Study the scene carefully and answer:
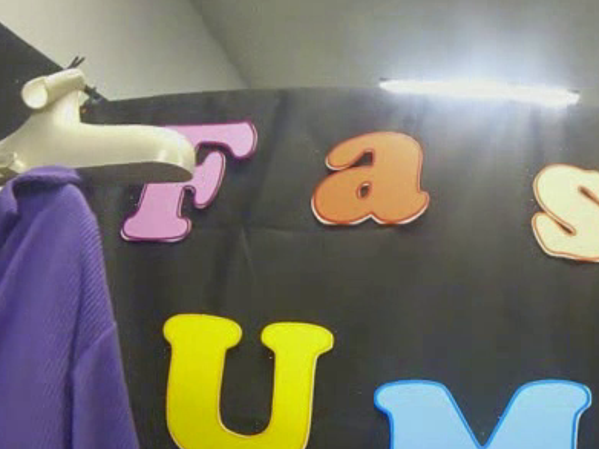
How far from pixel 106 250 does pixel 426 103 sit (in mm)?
793

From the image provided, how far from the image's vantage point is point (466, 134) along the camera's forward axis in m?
1.027

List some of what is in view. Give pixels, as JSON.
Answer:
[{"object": "pale hanger", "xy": [66, 144]}, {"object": "purple shirt", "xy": [3, 420]}]

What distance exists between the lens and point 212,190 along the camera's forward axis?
1.063 meters

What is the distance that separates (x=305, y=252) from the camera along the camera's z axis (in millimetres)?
955

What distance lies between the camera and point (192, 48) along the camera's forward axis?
2776mm

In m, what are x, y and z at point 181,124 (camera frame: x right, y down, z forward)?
(-0.301, -0.280, 1.194)

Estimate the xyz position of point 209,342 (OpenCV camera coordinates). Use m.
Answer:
(-0.173, 0.232, 0.889)

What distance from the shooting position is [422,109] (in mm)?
1099

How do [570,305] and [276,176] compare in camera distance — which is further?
[276,176]

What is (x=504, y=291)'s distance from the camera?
790 millimetres

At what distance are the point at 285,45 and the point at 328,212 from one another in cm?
233.6

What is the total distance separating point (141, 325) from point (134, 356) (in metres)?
0.068

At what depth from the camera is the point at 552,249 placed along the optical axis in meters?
0.810

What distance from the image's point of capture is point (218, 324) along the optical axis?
0.906 meters

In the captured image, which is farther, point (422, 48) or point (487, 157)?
point (422, 48)

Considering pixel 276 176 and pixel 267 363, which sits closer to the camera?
pixel 267 363

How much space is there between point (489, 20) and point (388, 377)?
7.669 feet
